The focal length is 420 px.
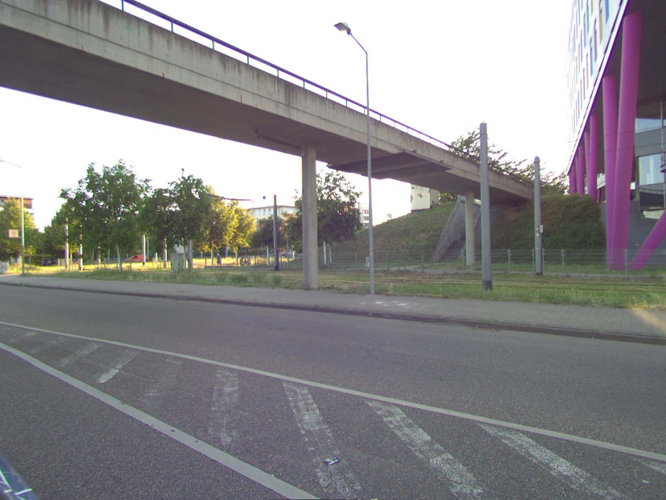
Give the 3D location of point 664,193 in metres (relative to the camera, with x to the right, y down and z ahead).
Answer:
(23.50, -3.91, 30.28)

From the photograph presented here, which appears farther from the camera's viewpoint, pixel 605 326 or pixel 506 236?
pixel 506 236

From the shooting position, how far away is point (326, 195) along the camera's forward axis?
34.8m

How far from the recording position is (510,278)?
2244 centimetres

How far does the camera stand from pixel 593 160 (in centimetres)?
3459

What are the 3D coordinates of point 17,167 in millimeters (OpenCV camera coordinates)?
(-24301, -6197, 31160)

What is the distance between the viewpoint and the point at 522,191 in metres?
37.2

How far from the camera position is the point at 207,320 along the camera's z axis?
9971 millimetres

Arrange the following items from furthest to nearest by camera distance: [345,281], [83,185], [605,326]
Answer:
[83,185] > [345,281] > [605,326]

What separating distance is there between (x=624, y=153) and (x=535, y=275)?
7.63 meters

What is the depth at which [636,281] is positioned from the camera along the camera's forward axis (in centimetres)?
1910

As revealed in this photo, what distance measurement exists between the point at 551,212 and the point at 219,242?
3836 cm

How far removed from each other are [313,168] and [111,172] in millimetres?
16966

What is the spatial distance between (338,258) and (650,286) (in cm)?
2928

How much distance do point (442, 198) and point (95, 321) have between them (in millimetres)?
52223

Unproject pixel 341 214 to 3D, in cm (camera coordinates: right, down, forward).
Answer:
(66, -271, 3284)

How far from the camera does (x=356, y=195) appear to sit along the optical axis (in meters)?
34.4

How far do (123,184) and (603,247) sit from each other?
33881mm

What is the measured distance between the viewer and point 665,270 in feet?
75.8

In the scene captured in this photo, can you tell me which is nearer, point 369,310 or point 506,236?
point 369,310

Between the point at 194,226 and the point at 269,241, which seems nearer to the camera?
the point at 194,226

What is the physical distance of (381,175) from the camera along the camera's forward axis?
80.8 feet

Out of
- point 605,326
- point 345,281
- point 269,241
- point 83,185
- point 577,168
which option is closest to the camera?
point 605,326
